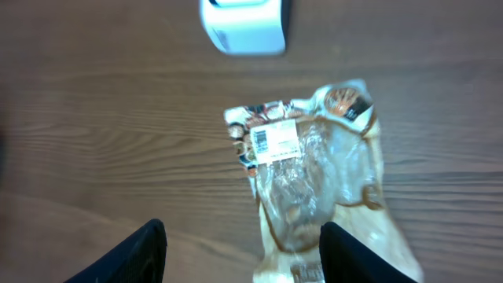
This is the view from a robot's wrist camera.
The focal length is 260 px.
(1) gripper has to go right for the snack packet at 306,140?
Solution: yes
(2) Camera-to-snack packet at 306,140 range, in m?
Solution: 0.287 m
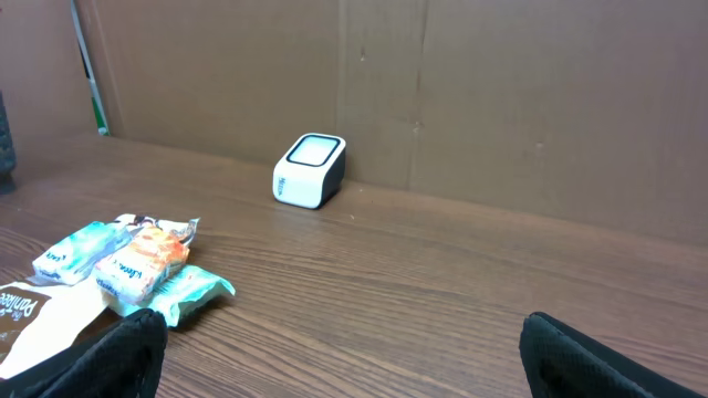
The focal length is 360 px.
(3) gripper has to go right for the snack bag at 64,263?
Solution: no
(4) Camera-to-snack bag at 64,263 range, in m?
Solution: 0.337 m
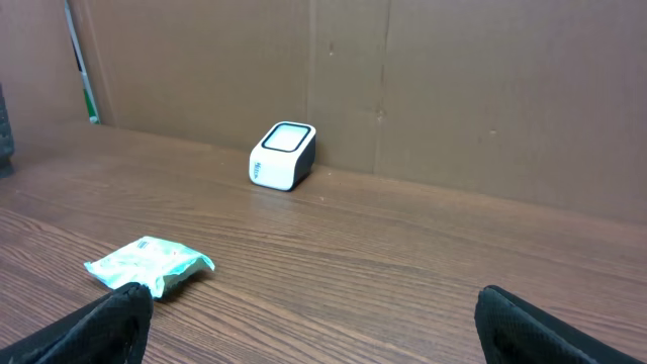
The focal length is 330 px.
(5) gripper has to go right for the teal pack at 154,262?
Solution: no
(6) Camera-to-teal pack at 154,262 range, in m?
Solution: 0.344 m
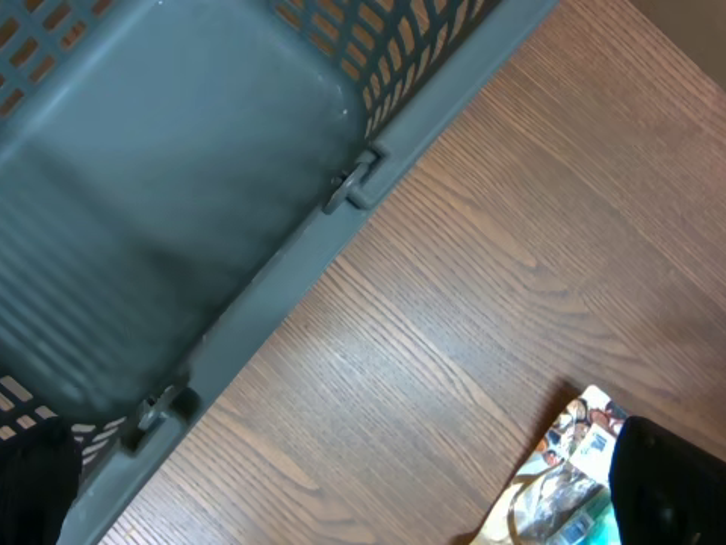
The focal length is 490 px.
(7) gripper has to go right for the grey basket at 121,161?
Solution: no
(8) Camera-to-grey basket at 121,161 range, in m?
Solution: 0.397 m
